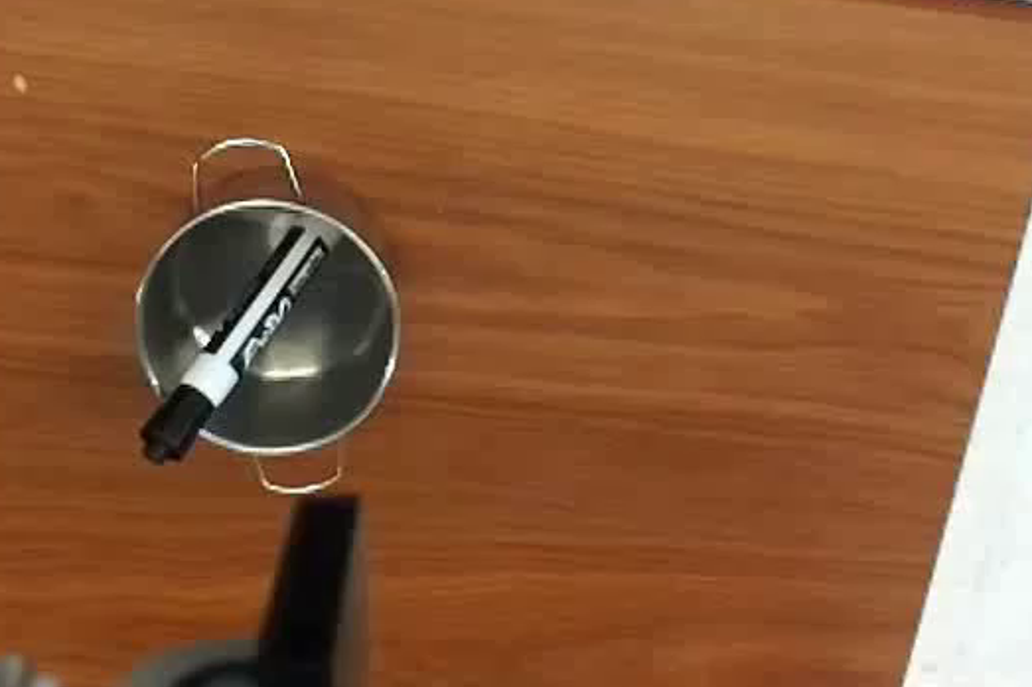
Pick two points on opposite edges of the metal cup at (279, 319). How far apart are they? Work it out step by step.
Actual size: about 9.8 cm
Endpoints: (156, 255), (392, 378)
Apparent size = sqrt((392 - 156)^2 + (378 - 255)^2) = 266 px
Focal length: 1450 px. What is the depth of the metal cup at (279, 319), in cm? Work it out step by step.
Distance = focal length * actual size / apparent size = 1450 * 9.8 / 266 = 53.4 cm
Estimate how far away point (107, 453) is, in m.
0.597
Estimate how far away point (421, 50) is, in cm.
54.8
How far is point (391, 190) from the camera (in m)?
0.566
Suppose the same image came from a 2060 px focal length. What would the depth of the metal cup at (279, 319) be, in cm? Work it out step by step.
Distance = focal length * actual size / apparent size = 2060 * 9.8 / 266 = 75.9 cm
